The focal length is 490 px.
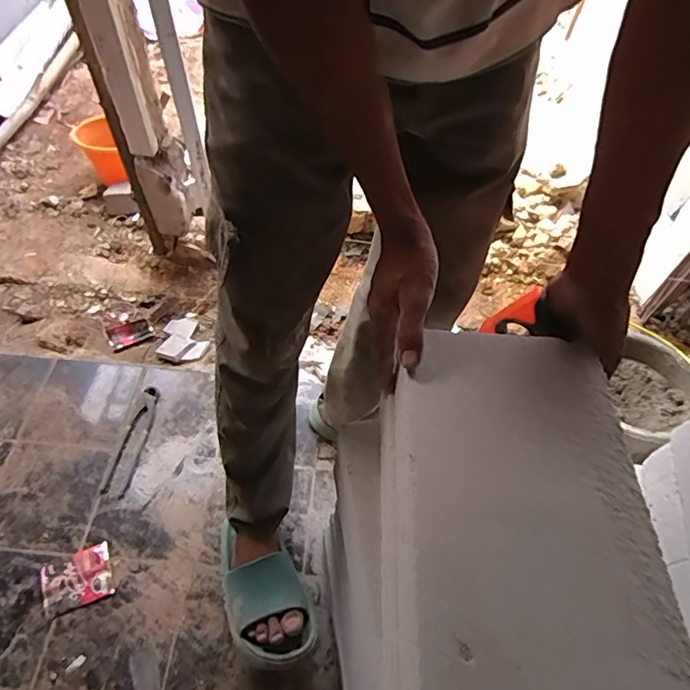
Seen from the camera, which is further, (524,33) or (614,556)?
(524,33)

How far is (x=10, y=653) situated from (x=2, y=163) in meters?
1.56

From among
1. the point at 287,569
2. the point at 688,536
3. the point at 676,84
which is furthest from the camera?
the point at 287,569

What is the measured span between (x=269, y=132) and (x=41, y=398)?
90.2 centimetres

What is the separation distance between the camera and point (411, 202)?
1.411 ft

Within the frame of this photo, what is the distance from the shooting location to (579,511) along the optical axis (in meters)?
0.38

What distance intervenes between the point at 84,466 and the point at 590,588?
0.92 meters

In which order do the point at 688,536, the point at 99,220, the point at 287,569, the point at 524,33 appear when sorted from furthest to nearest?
the point at 99,220
the point at 287,569
the point at 688,536
the point at 524,33

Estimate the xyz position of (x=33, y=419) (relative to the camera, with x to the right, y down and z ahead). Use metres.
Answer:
(-0.640, 0.153, 1.016)

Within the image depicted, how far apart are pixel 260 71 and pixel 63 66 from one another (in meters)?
2.14

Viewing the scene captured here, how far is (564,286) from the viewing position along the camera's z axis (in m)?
0.47

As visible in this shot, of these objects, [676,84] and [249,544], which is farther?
[249,544]

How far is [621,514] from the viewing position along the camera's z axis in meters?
0.38

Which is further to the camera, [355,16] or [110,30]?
[110,30]

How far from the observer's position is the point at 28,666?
77.9 centimetres

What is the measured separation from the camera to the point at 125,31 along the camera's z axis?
3.079 feet

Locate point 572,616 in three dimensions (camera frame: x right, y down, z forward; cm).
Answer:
(15.5, 18.5, 33.7)

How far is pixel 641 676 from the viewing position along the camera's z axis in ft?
1.06

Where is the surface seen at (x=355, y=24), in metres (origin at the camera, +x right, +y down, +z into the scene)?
(0.008, -0.245, 0.378)

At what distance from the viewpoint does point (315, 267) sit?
1.769ft

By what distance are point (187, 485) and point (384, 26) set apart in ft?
2.75

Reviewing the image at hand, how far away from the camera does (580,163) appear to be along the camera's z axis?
152.2 centimetres

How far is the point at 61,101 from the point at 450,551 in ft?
7.52
